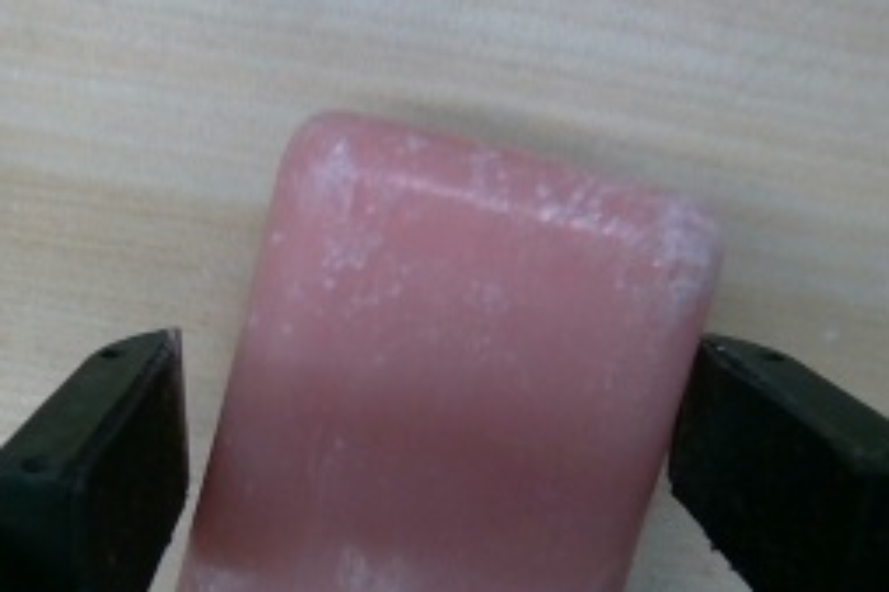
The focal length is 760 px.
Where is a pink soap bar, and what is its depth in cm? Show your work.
Pixel: (484, 285)
Endpoints: (227, 403), (645, 506)
Span in the image = sqrt((645 - 227)**2 + (506 - 403)**2) = 431 px
True span ~ 4.8 cm
Depth = focal length * true span / span in the image = 760 * 4.8 / 431 = 8.5 cm
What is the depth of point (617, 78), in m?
0.110
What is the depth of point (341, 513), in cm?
8.6
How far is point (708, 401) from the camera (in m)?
0.086
